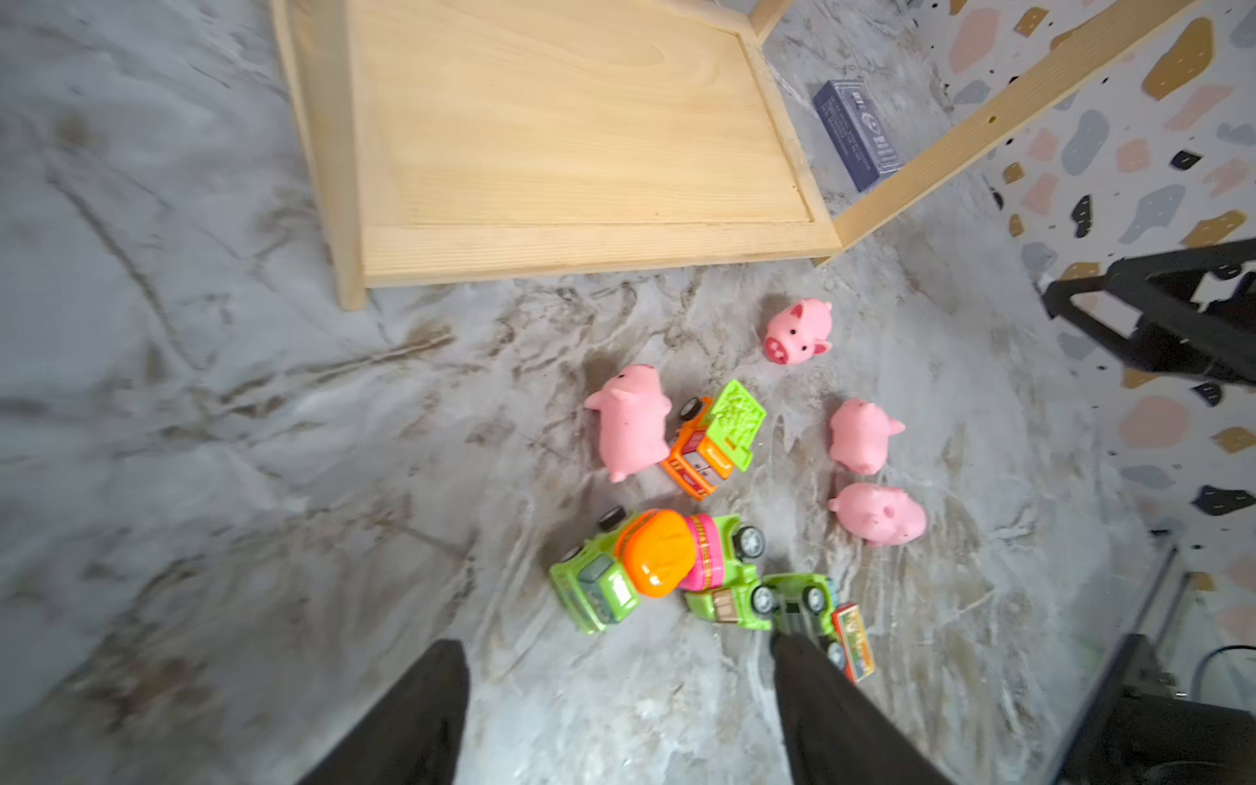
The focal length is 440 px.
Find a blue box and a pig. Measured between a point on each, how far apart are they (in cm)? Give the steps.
Blue box: at (844, 104), depth ≈ 36.9 cm
Pig: at (634, 407), depth ≈ 18.2 cm
Difference in the image plane ≈ 29.9 cm
Depth difference = 36.9 - 18.2 = 18.7 cm
Distance = √(difference in the image plane² + depth difference²) = √(29.9² + 18.7²) = 35.3 cm
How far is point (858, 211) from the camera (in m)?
0.287
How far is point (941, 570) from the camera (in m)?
0.297
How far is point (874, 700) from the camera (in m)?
0.240
